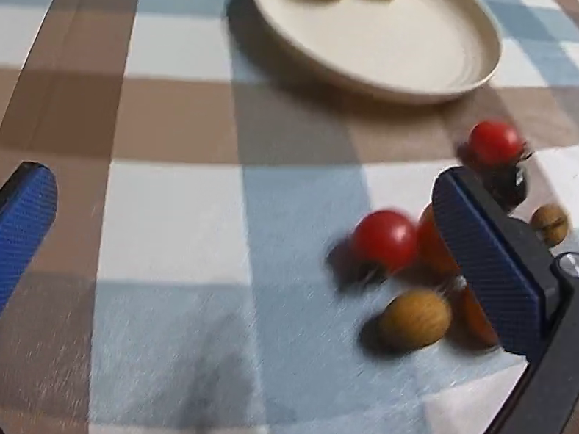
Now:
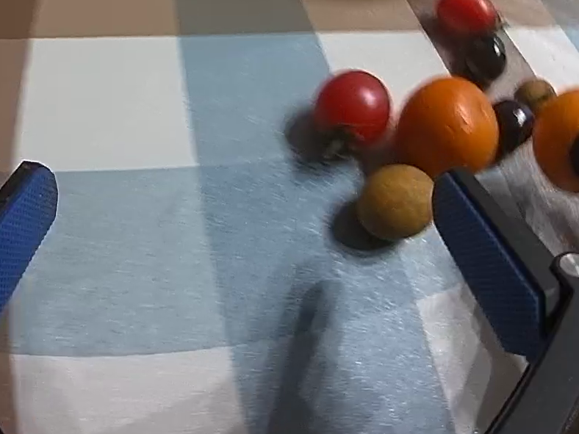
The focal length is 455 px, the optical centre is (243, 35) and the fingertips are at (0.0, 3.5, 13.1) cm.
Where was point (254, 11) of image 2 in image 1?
[307, 144]
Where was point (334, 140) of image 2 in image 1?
[368, 268]
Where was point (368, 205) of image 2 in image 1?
[391, 322]
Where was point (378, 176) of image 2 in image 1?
[401, 299]
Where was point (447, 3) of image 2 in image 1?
[478, 135]
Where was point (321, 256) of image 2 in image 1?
[349, 360]
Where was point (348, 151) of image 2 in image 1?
[379, 277]
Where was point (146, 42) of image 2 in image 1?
[211, 172]
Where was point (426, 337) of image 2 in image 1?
[430, 425]
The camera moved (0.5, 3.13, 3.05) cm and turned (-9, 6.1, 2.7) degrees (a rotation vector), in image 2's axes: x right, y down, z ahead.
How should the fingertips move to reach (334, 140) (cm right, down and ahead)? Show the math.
Same point in image 1: (368, 268)
Lens distortion: too large to triangulate
Depth by eye ≈ 15.9 cm
Right of the camera ≈ 3.3 cm
Down from the camera ≈ 3.8 cm
From the fingertips = (right, down, depth) - fingertips = (3.3, 3.8, 15.9) - (0.0, 3.5, 13.1) = (3.3, 0.3, 2.8) cm
Between the fingers? no
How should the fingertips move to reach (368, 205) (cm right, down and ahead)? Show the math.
Same point in image 1: (391, 322)
Lens distortion: too large to triangulate
Depth by eye ≈ 13.8 cm
Right of the camera ≈ 4.1 cm
Down from the camera ≈ 5.6 cm
From the fingertips = (right, down, depth) - fingertips = (4.1, 5.6, 13.8) - (0.0, 3.5, 13.1) = (4.1, 2.1, 0.7) cm
Between the fingers? no
